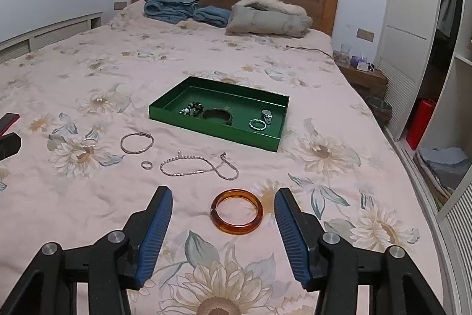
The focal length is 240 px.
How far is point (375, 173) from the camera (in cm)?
41.0
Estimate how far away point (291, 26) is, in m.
1.361
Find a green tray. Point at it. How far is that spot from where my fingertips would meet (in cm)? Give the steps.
Where the fingertips would meet: pixel (225, 195), depth ≈ 12.9 cm
Green tray: pixel (218, 129), depth ≈ 48.2 cm
Ahead = object depth - fingertip depth = 48.2 - 12.9 = 35.3 cm
Right of the fingertips ≈ -1.1 cm
Down from the fingertips ≈ -3.7 cm
Total distance = √(ahead² + right² + down²) = √(35.3² + (-1.1)² + (-3.7)²) = 35.5 cm
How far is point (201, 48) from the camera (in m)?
1.119
